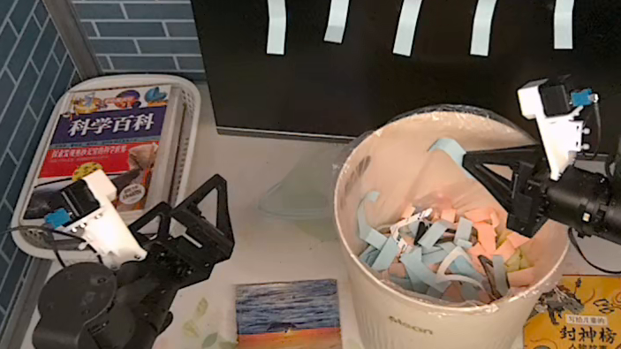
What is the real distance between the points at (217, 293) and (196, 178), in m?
0.217
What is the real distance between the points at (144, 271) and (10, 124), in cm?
54.2
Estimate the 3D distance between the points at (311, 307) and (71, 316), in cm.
48.4
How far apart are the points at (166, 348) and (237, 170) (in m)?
0.309
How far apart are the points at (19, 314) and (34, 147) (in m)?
0.256
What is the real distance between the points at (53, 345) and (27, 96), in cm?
69.3
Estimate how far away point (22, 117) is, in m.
1.011
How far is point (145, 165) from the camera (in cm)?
95.4
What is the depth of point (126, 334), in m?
0.522
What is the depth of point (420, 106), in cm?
78.9
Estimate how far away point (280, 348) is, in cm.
89.2
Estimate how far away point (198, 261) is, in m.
0.602
